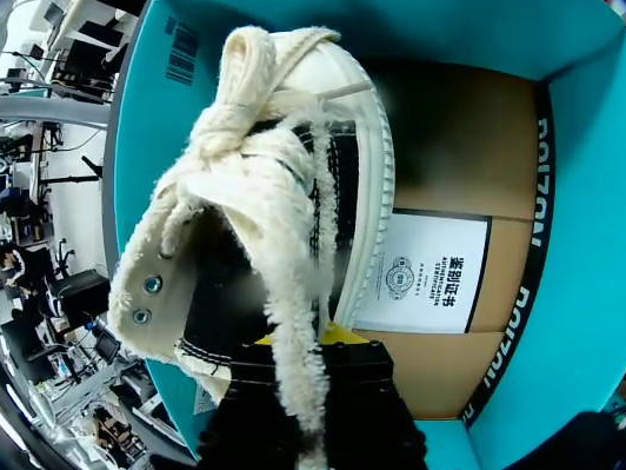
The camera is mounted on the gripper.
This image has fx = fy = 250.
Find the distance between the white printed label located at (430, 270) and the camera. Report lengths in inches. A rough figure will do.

8in

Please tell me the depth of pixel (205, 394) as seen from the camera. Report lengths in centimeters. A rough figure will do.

14cm

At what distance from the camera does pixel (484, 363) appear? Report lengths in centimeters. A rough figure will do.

19cm

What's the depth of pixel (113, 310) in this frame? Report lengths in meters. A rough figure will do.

0.07m

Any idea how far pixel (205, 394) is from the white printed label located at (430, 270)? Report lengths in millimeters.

209mm

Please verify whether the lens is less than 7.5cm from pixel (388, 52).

no

